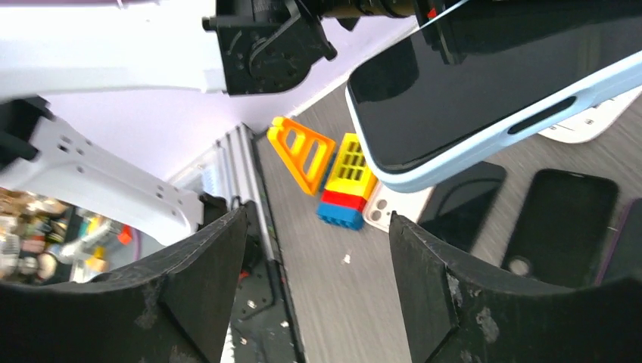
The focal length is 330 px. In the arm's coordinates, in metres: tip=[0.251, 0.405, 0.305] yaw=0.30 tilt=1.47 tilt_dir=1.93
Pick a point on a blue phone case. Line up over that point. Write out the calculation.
Blue phone case: pixel (616, 79)
Where the gripper would land: (446, 320)
Gap right in the image: about 0.109 m
Gap up in the image: about 0.005 m
Image right, in the arm's axes = (cos(yaw), sin(yaw)) = (cos(0.30), sin(0.30)) = (0.955, 0.296)
Image up, in the arm's axes = (-sin(yaw), cos(yaw)) = (-0.296, 0.955)
Move = gap right * image right + gap up * image up = 0.109 * (0.955, 0.296) + 0.005 * (-0.296, 0.955) = (0.103, 0.037) m
Target = tip + move = (0.251, 0.405) + (0.103, 0.037) = (0.354, 0.442) m
Distance to move = sqrt(0.103^2 + 0.037^2) = 0.109 m
Lined up before the move (within 0.02 m)? 0.109 >= 0.02, so no
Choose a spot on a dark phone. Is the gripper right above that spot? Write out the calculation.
Dark phone: pixel (462, 197)
Where the gripper would land: (446, 320)
Gap right in the image: about 0.049 m
Gap up in the image: about 0.138 m
Image right, in the arm's axes = (cos(yaw), sin(yaw)) = (cos(0.30), sin(0.30)) = (0.955, 0.296)
Image up, in the arm's axes = (-sin(yaw), cos(yaw)) = (-0.296, 0.955)
Move = gap right * image right + gap up * image up = 0.049 * (0.955, 0.296) + 0.138 * (-0.296, 0.955) = (0.006, 0.146) m
Target = tip + move = (0.251, 0.405) + (0.006, 0.146) = (0.257, 0.551) m
Distance to move = sqrt(0.006^2 + 0.146^2) = 0.146 m
Lined up (within 0.02 m)? 0.146 >= 0.02, so no
